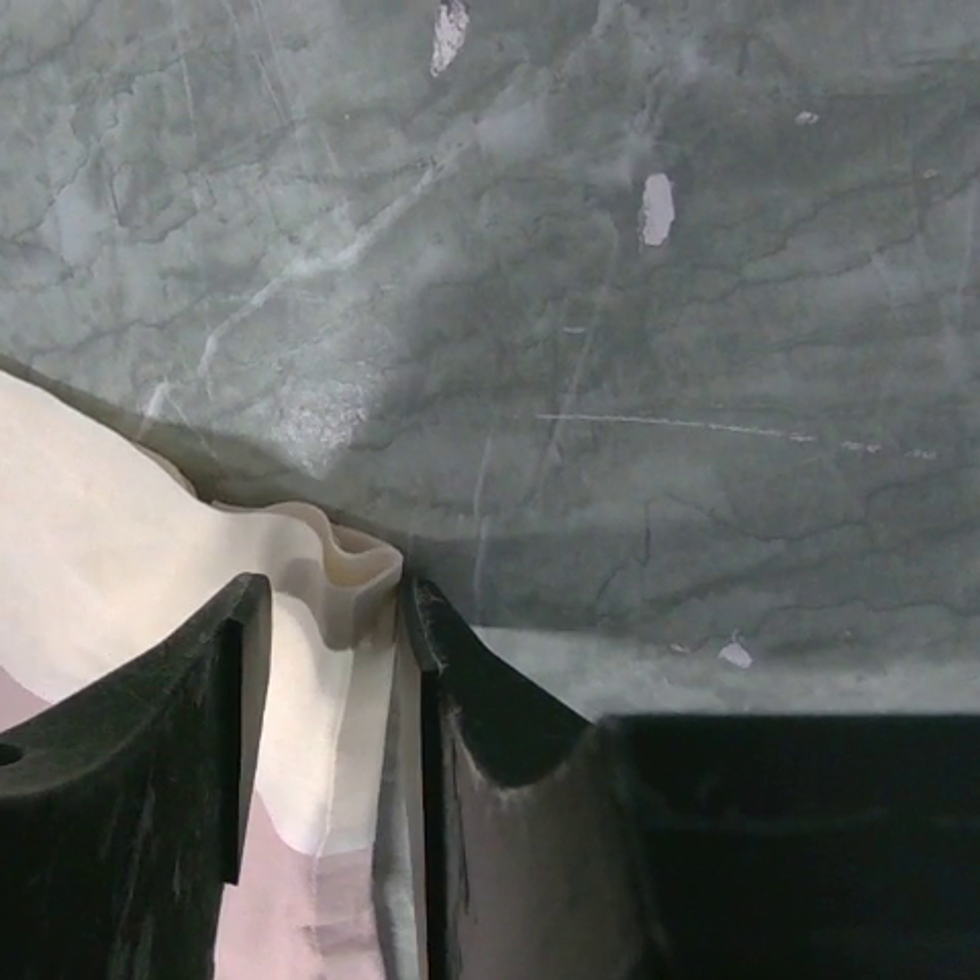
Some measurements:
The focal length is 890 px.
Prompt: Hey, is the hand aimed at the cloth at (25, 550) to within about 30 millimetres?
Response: No.

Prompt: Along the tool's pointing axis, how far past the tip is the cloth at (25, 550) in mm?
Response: Approximately 24 millimetres.

